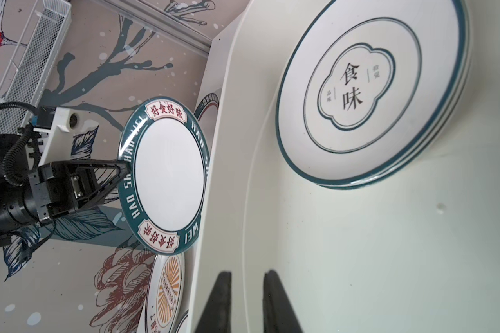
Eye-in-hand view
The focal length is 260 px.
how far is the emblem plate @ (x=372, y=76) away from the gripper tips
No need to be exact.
The gap is 19 cm.
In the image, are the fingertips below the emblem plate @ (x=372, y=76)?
Yes.
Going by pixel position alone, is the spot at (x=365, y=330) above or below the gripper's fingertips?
In the frame, the spot at (x=365, y=330) is below the gripper's fingertips.
